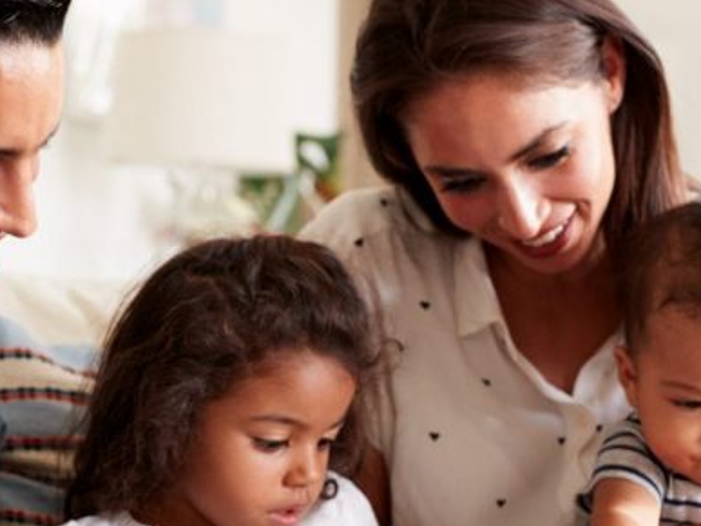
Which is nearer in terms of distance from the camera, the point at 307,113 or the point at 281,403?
the point at 281,403

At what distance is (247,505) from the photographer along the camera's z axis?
1.68 meters

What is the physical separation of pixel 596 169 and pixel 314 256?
28 cm

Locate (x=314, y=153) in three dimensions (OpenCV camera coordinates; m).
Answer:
(-0.10, -0.31, 5.24)

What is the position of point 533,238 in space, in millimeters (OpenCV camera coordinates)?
(175, -23, 1786)

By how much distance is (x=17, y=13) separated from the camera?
143cm

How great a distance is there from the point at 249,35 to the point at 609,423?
7.58 feet

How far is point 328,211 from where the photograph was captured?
6.71ft

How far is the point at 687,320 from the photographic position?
1.69 m

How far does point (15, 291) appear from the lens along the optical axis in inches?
91.4

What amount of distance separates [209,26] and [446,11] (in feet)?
10.4

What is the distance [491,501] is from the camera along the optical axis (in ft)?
6.17

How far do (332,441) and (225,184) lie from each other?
3.04 metres

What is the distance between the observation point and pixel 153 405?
1673 millimetres

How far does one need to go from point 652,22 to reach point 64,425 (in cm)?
596

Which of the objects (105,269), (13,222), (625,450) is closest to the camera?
(13,222)

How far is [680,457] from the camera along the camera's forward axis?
1.70 metres

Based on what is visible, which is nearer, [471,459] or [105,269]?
[471,459]

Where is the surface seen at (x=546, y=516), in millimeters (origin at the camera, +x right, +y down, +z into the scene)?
(196, 253, 1866)

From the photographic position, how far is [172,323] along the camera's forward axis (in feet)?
5.61

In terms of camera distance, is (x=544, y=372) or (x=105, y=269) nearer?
(x=544, y=372)

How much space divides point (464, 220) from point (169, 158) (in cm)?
217

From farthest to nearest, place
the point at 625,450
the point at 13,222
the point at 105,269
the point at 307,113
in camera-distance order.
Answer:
the point at 307,113 > the point at 105,269 > the point at 625,450 > the point at 13,222
